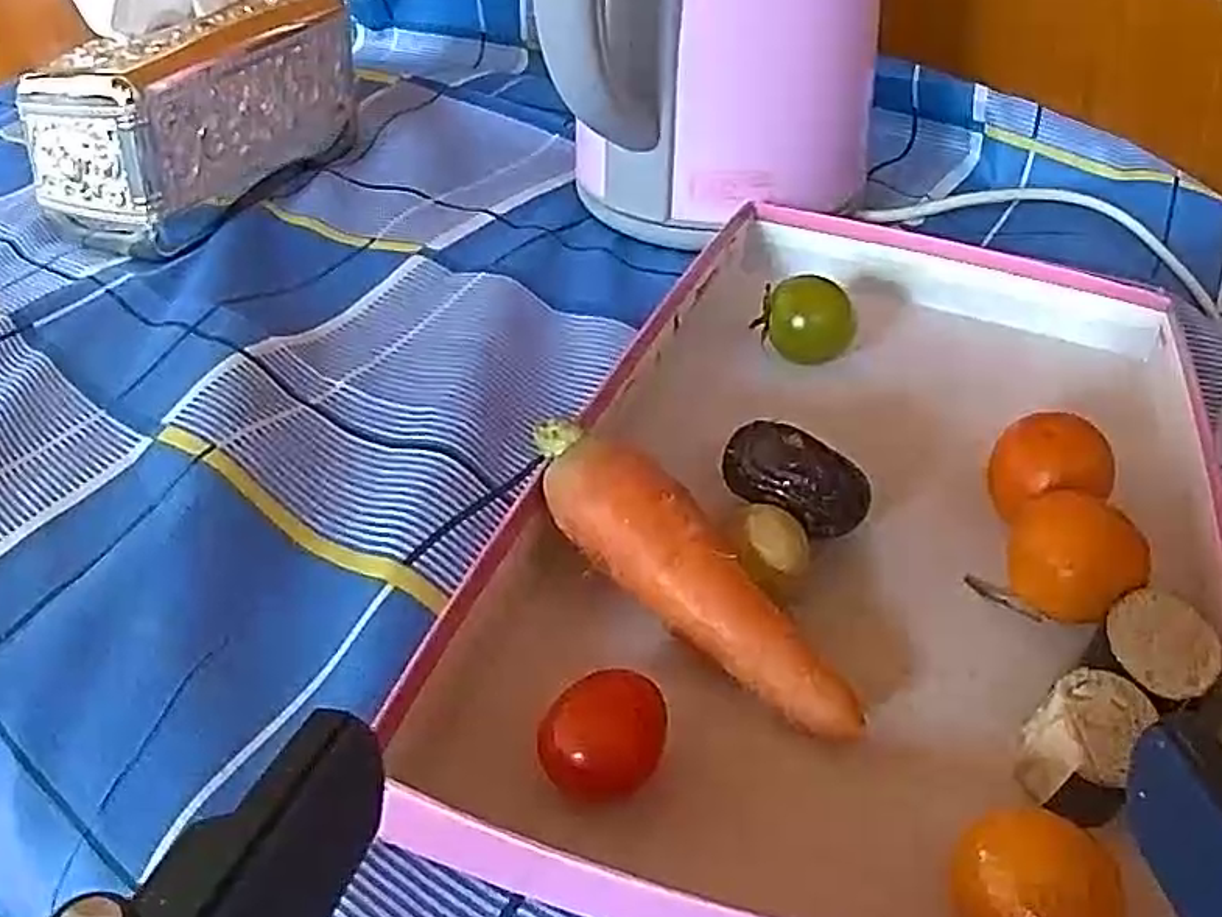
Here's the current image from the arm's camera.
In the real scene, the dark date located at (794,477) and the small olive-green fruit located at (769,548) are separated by 2.4 centimeters, point to point.
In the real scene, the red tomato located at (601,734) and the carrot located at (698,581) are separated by 4.6 centimeters, point to point.
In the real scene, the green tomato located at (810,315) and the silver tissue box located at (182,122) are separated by 30.6 centimeters, point to point.
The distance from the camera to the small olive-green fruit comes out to 23.5 centimeters.
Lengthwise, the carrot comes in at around 9.7 centimeters.
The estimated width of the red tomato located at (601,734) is 2.7 centimeters.
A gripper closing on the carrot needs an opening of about 2.4 centimeters.
